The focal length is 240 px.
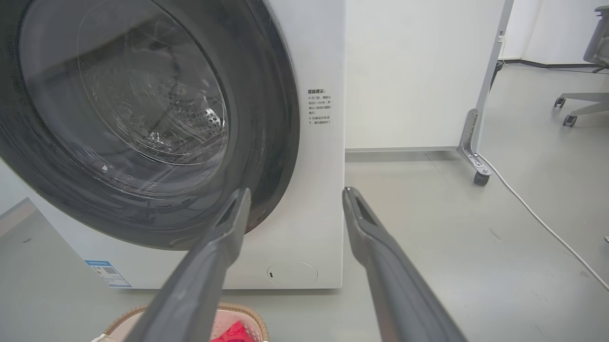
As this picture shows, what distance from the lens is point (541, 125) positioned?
117.8cm

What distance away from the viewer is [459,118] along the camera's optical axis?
0.864 meters

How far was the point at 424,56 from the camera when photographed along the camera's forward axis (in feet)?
2.460

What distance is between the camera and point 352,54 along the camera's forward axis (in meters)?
0.755

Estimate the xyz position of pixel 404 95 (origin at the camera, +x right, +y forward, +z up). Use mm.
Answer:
(356, 821, 266)

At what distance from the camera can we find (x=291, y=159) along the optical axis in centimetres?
29.4

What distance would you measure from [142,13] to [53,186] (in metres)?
0.309

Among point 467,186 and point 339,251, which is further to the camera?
point 467,186

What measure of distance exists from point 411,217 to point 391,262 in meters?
0.720

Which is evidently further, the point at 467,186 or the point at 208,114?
the point at 467,186

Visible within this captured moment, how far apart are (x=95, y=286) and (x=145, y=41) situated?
2.130 ft

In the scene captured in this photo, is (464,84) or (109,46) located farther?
(464,84)

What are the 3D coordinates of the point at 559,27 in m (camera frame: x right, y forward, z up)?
(2.352, 1.978, 1.319)

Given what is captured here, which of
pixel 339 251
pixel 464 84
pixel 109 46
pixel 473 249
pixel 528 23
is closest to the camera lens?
pixel 109 46

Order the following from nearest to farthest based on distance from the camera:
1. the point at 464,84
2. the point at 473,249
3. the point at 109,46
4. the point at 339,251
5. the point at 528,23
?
1. the point at 109,46
2. the point at 339,251
3. the point at 473,249
4. the point at 464,84
5. the point at 528,23

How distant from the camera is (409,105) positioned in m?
0.843

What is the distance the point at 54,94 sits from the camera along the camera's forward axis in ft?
1.040

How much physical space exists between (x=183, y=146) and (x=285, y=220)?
0.210 metres

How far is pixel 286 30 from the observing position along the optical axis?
0.244 meters

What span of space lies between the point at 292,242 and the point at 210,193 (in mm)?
170

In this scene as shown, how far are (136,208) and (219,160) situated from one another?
168 millimetres

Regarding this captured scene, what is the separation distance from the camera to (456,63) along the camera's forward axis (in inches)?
29.81

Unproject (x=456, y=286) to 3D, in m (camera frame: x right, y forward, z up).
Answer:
(0.348, 0.519, -0.266)
